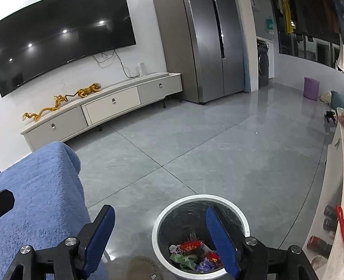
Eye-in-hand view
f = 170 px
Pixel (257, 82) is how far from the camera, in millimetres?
2349 mm.
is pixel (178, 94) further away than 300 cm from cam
No.
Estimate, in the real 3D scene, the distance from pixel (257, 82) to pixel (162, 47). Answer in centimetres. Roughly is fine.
154 cm.
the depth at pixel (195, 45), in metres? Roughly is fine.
1.57 m.
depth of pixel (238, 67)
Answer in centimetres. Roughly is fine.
205 cm.
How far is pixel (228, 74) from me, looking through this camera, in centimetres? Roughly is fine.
198 cm.
